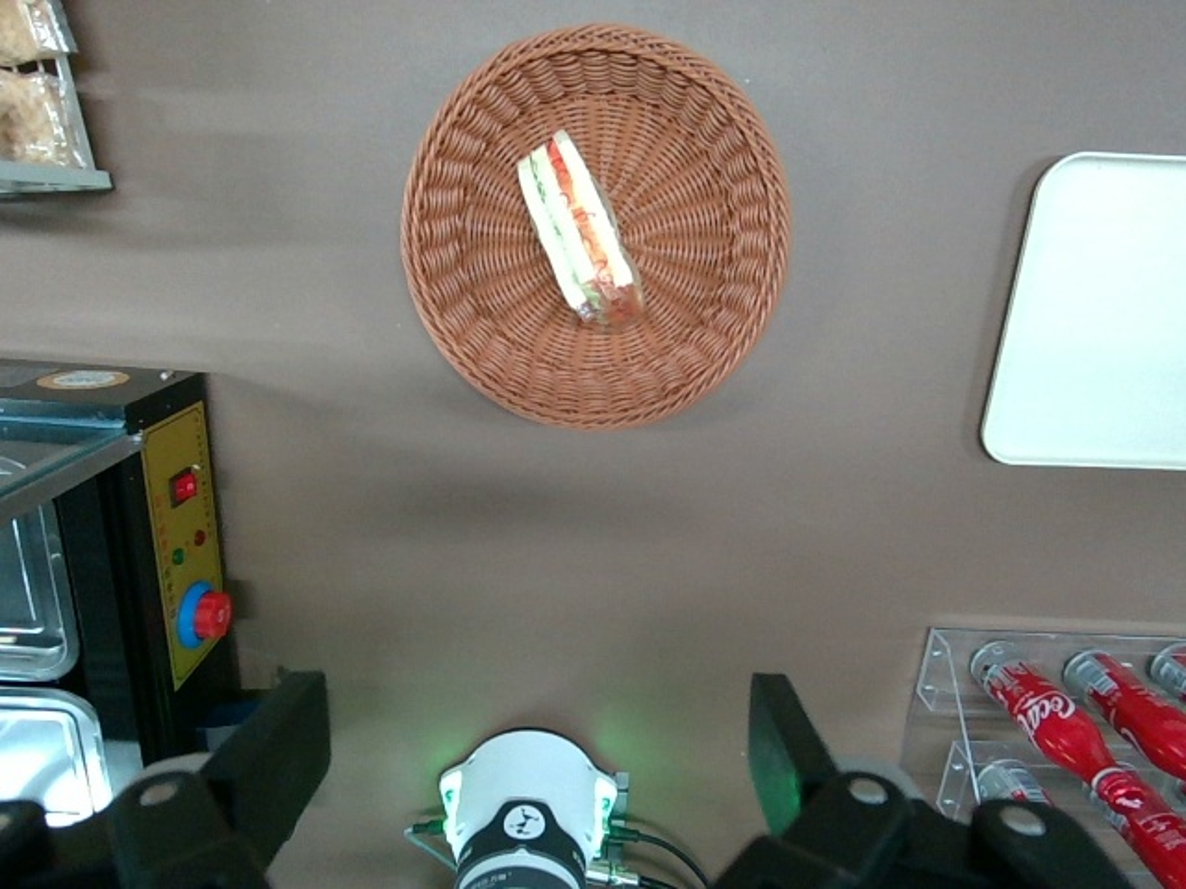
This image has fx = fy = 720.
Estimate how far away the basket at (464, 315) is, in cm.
54.0
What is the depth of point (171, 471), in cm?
57.3
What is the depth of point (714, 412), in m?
0.644
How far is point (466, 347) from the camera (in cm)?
57.8
